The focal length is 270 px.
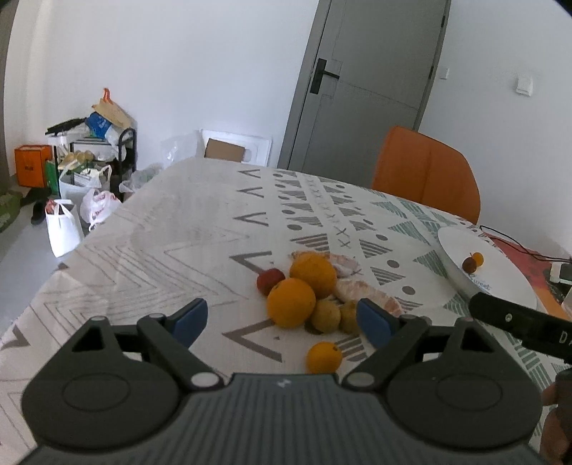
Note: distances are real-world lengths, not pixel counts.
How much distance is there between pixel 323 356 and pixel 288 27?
1746 millimetres

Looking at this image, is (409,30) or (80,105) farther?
(80,105)

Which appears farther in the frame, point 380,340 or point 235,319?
point 235,319

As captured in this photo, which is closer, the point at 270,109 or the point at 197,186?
the point at 197,186

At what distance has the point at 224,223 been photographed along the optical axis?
309mm

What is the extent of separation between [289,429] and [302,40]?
1.779m

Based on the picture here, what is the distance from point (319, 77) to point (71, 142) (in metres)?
1.708

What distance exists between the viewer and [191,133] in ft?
4.753

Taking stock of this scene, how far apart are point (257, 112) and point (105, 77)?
45.35 inches

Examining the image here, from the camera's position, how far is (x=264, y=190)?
1.365 feet

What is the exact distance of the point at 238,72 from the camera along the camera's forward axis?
139.5 centimetres

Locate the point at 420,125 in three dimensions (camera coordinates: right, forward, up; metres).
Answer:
(0.966, 1.579, 0.801)

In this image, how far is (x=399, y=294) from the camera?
0.897 feet

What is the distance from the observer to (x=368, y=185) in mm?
1826

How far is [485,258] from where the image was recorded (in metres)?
0.369

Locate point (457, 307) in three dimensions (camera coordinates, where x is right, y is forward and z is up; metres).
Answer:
(0.213, 0.269, -0.084)

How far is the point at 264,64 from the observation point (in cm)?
137.6
